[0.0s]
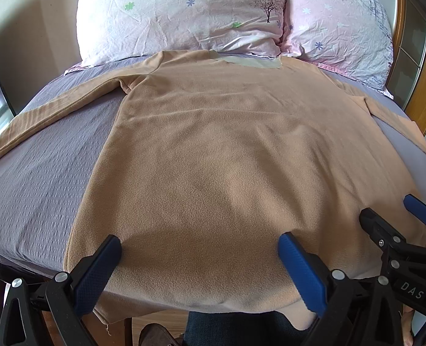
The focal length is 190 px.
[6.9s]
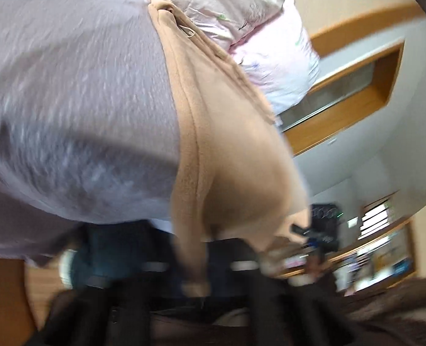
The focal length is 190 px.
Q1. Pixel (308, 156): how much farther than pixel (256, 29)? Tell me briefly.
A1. Pixel (308, 156) sits 140.6 cm further back.

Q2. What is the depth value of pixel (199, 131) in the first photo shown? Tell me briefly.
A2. Roughly 17.4 cm from the viewpoint.

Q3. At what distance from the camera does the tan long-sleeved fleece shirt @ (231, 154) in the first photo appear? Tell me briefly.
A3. It's 15.5 cm away.

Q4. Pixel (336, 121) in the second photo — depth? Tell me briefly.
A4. It's 156.7 cm away.

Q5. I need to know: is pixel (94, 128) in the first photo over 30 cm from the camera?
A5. no

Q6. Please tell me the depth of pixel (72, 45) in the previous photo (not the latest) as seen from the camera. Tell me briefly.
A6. 42.6 cm.

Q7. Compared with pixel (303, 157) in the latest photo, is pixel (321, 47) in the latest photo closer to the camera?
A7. yes

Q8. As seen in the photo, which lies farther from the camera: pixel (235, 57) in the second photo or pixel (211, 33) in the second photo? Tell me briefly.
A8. Pixel (235, 57) in the second photo sits farther back.

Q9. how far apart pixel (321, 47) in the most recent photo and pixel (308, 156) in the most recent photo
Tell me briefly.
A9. Approximately 142.0 cm.

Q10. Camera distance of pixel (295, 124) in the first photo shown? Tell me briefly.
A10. About 19.5 cm.

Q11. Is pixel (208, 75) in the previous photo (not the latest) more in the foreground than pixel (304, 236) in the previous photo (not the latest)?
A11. no

